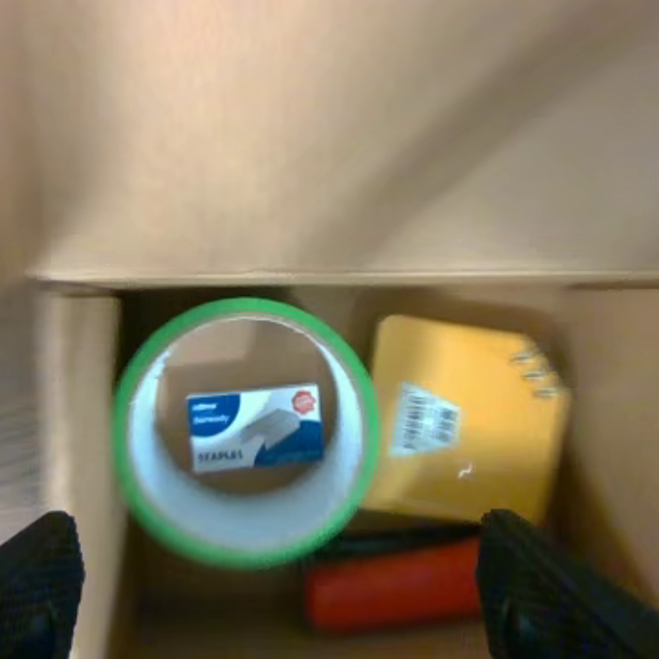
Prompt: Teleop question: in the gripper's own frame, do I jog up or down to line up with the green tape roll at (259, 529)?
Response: down

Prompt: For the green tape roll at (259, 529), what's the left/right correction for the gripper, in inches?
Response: left by 0.4in

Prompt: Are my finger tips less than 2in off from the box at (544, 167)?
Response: no

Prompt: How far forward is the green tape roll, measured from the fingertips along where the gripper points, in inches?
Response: 3.4in

